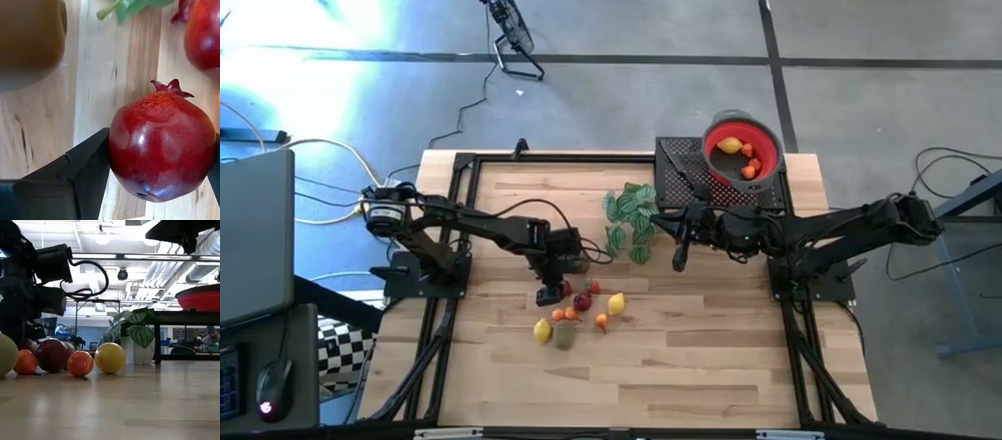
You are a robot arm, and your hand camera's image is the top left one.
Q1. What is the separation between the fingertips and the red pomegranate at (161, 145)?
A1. The fingertips are 3.0 cm from the red pomegranate at (161, 145).

